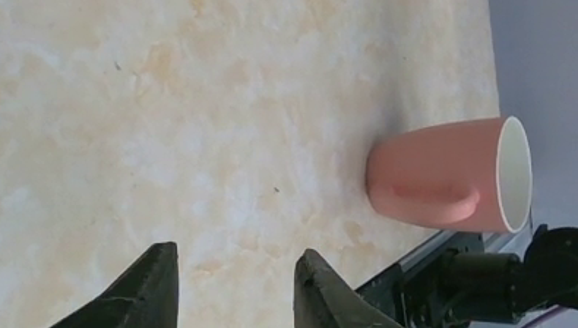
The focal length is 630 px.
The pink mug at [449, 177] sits 17 inches from the camera.
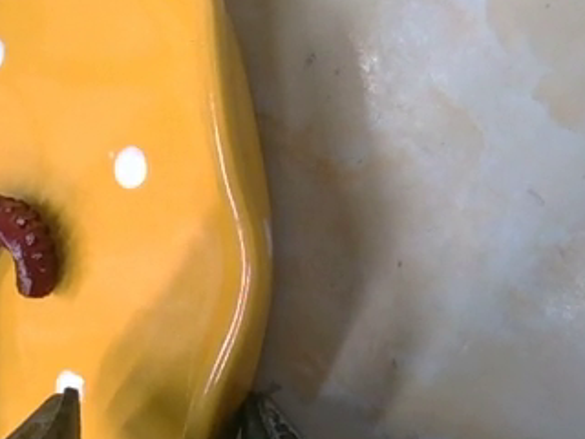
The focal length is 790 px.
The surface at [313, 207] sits 6 inches from the camera.
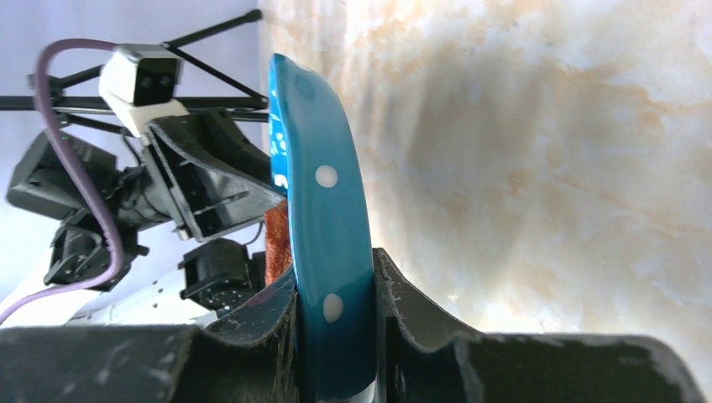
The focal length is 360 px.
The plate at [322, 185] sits 4 inches from the camera.
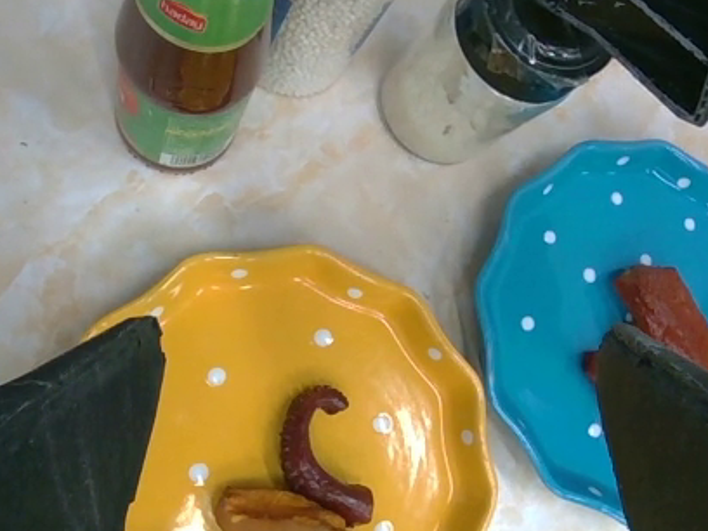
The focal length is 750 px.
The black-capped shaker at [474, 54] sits 12 inches from the camera.
